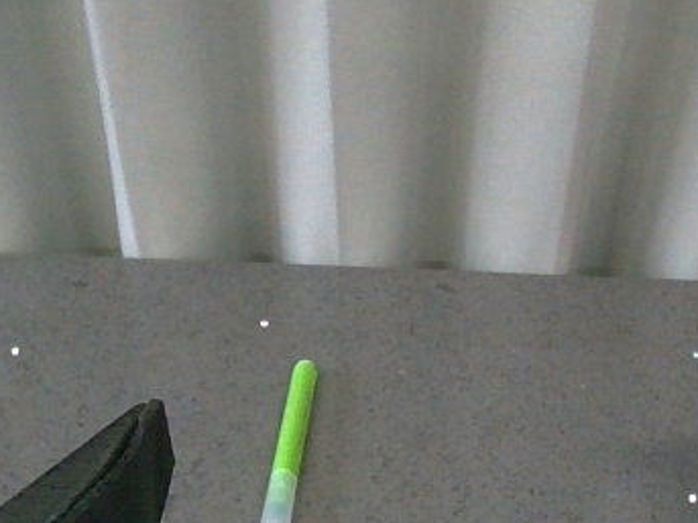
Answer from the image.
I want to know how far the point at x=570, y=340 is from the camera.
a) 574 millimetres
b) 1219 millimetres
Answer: a
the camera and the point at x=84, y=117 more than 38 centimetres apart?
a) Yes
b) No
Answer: a
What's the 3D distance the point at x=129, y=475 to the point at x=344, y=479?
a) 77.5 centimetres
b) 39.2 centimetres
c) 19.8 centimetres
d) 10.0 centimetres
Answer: b
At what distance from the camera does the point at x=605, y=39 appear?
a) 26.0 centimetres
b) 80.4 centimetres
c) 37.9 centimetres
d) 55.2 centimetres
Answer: d
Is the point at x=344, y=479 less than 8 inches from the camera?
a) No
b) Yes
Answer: a
